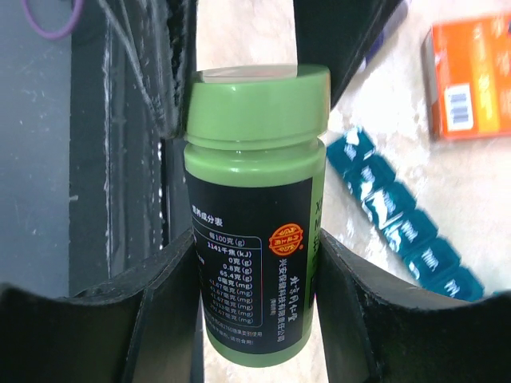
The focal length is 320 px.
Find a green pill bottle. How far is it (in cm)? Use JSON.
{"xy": [254, 152], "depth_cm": 8.8}
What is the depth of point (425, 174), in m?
0.283
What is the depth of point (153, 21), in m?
0.068
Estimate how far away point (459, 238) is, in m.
0.275
